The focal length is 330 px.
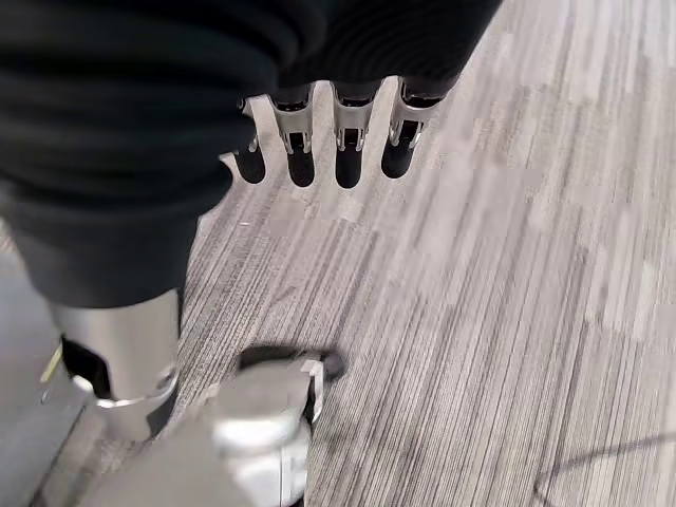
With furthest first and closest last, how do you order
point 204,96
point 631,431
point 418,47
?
point 631,431 → point 418,47 → point 204,96

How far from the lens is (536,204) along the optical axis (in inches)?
24.97

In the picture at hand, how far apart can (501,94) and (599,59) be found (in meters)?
0.26

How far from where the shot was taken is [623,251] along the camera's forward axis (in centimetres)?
61.0

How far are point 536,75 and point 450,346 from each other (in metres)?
0.60

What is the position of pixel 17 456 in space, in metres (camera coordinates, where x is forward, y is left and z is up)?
(0.377, 0.349, -0.216)

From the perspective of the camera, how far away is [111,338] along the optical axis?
0.263ft

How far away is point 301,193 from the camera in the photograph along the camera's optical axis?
2.024 feet

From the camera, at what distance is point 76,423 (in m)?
0.47

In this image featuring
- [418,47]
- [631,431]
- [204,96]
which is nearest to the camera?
[204,96]

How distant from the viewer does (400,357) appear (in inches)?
22.10

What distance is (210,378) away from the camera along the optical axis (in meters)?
0.54

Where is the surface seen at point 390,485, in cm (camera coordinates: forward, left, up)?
(52.0, -10.7, -33.7)

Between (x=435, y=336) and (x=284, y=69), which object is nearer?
(x=284, y=69)

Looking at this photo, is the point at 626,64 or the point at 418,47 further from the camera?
the point at 626,64

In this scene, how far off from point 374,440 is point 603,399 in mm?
398

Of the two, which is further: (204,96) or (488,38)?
(488,38)

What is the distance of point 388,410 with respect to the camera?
543 mm

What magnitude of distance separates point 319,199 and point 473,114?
0.36m

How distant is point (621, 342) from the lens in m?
0.58

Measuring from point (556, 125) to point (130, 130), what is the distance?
84.4cm

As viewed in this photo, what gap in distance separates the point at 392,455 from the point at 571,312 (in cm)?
40.0

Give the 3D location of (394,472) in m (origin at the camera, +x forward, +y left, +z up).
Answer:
(0.524, -0.115, -0.320)
